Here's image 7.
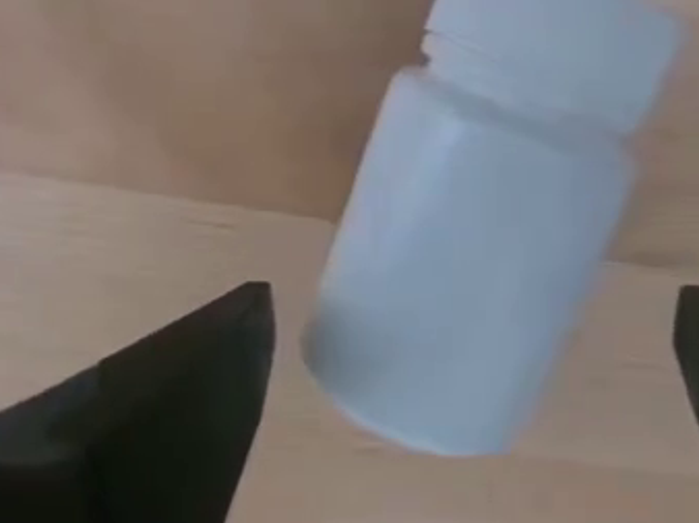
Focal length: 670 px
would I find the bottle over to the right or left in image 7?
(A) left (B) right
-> B
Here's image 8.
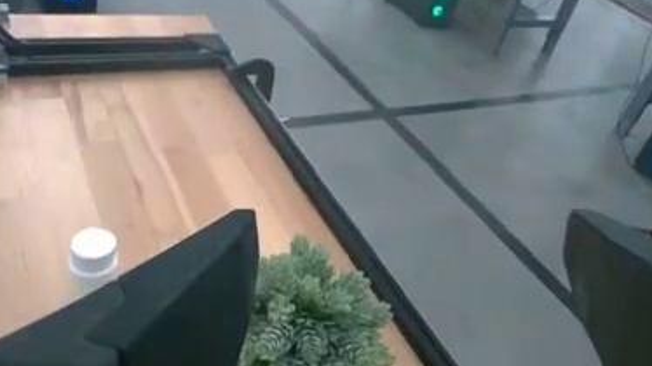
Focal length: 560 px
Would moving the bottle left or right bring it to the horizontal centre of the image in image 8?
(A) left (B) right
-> B
